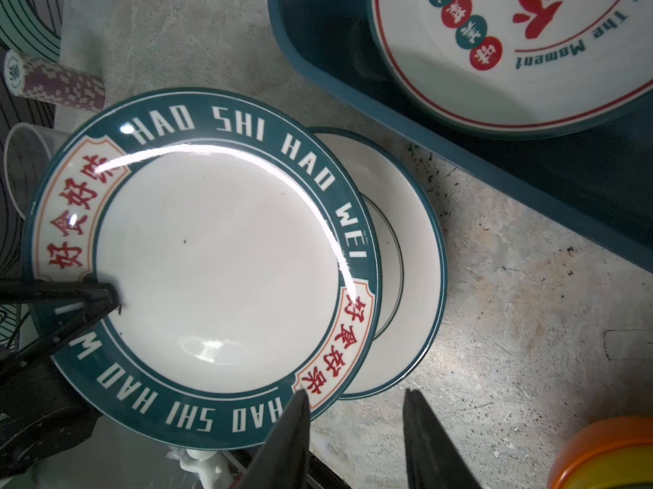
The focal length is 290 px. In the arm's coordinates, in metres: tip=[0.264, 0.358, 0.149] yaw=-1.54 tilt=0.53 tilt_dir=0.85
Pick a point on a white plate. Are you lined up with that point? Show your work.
White plate: at (407, 230)
Where the gripper would land: (352, 405)
Offset right in the image ≈ -0.010 m (measured parallel to the ground, though from here the point appears right of the landing spot)
Offset up in the image ≈ 0.045 m
Image right, in the arm's axes = (cos(yaw), sin(yaw)) = (cos(-1.54), sin(-1.54)) = (0.031, -1.000)
Image up, in the arm's axes = (-sin(yaw), cos(yaw)) = (1.000, 0.031)
Move = offset right · image right + offset up · image up = -0.010 · (0.031, -1.000) + 0.045 · (1.000, 0.031) = (0.045, 0.011) m
Goal = tip + move = (0.264, 0.358) + (0.045, 0.011) = (0.309, 0.369) m
Distance to move = √(0.045² + 0.011²) = 0.046 m
Lined up (within 0.02 m)? 0.046 ≥ 0.02, so no
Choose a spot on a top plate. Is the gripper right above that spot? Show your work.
Top plate: at (512, 61)
Where the gripper would land: (352, 405)
Offset right in the image ≈ 0.050 m
Offset up in the image ≈ 0.141 m
Image right, in the arm's axes = (cos(yaw), sin(yaw)) = (cos(-1.54), sin(-1.54)) = (0.031, -1.000)
Image up, in the arm's axes = (-sin(yaw), cos(yaw)) = (1.000, 0.031)
Move = offset right · image right + offset up · image up = 0.050 · (0.031, -1.000) + 0.141 · (1.000, 0.031) = (0.143, -0.046) m
Goal = tip + move = (0.264, 0.358) + (0.143, -0.046) = (0.407, 0.312) m
Distance to move = √(0.143² + (-0.046)²) = 0.150 m
Lined up (within 0.02 m)? 0.150 ≥ 0.02, so no
